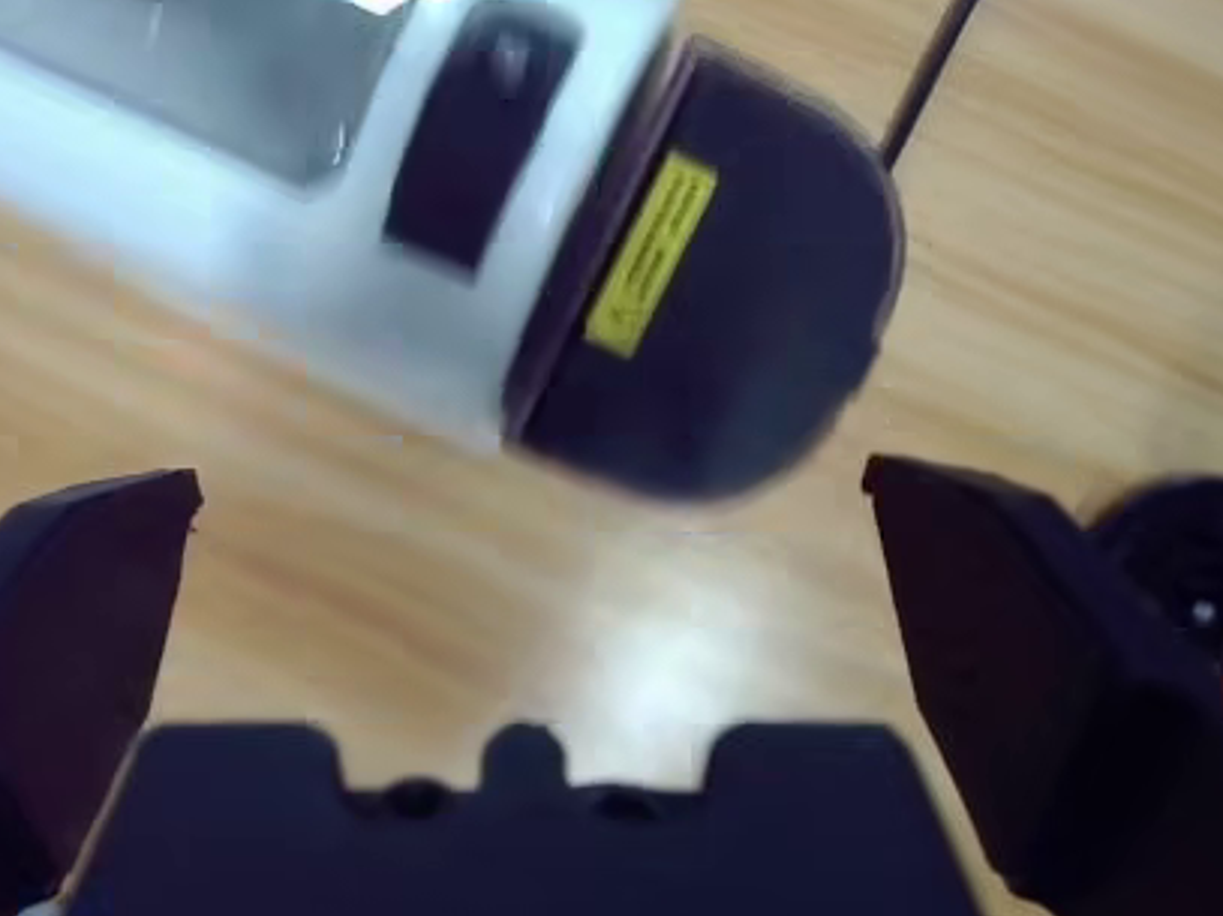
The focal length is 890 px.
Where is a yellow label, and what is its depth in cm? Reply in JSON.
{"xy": [683, 190], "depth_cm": 20.6}
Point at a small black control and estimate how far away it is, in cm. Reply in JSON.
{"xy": [509, 61], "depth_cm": 15.4}
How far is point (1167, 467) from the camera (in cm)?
36.9
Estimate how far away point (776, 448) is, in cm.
21.1
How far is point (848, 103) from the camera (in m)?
0.363
